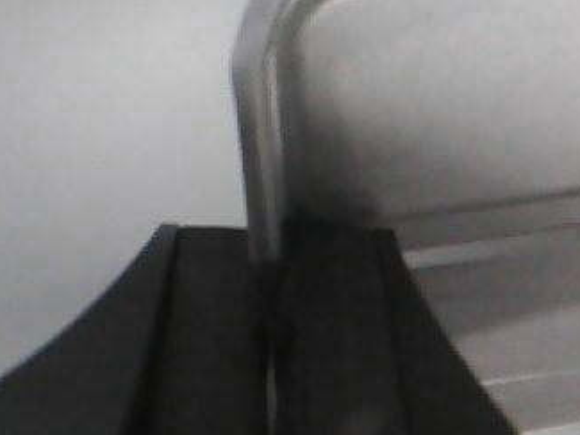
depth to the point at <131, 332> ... 91 millimetres
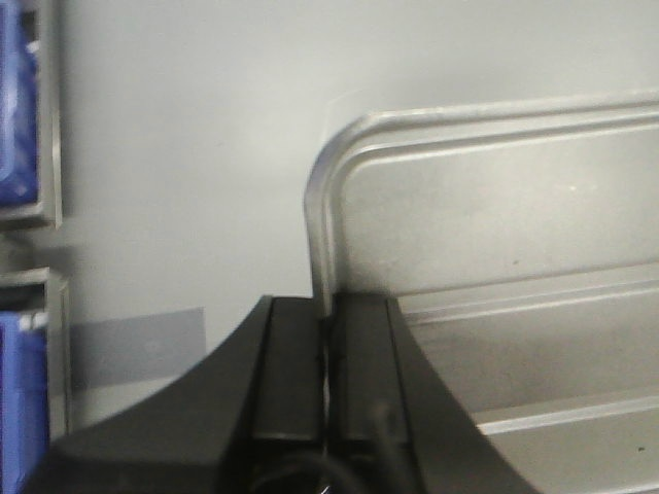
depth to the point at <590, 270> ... 140 millimetres
